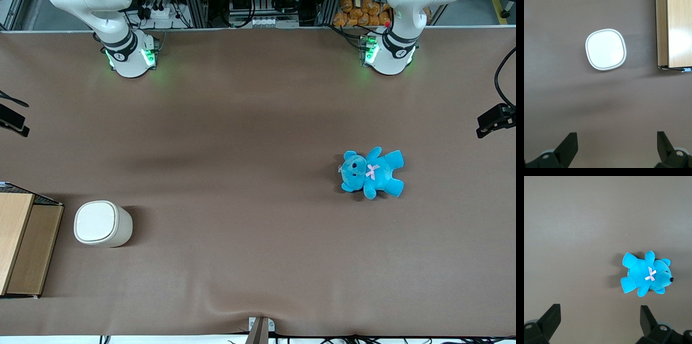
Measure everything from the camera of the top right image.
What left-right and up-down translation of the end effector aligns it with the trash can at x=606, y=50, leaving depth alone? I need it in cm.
left by 6.0 centimetres / up by 12.7 centimetres
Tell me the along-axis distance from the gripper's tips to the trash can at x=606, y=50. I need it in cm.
30.8 centimetres
